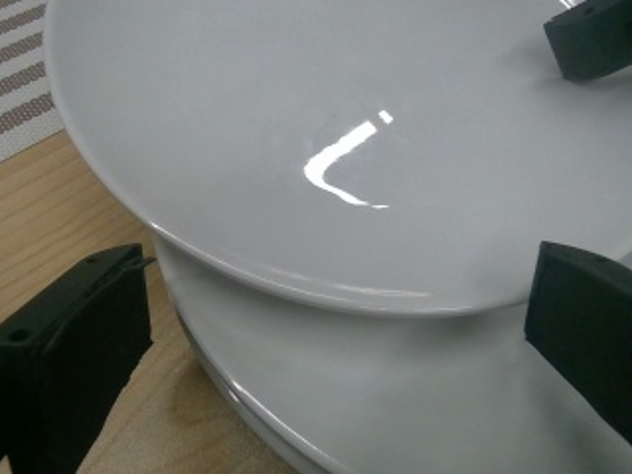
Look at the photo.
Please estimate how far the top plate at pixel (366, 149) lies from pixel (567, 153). 6.0cm
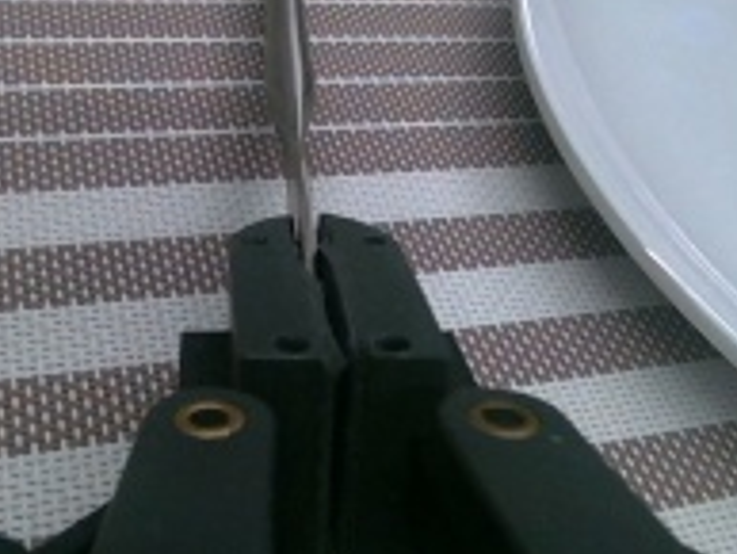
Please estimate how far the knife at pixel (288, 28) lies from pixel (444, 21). 4.7cm
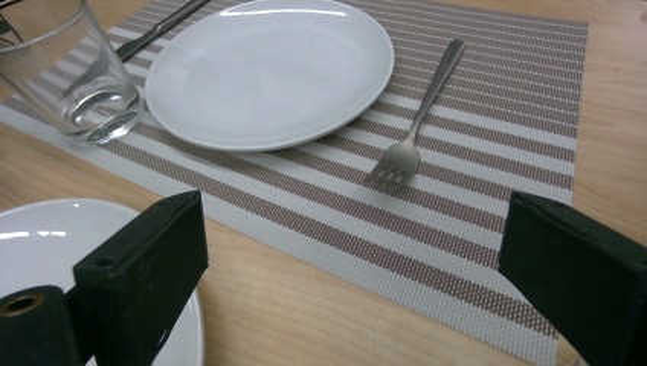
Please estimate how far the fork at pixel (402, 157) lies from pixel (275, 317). 12.5cm
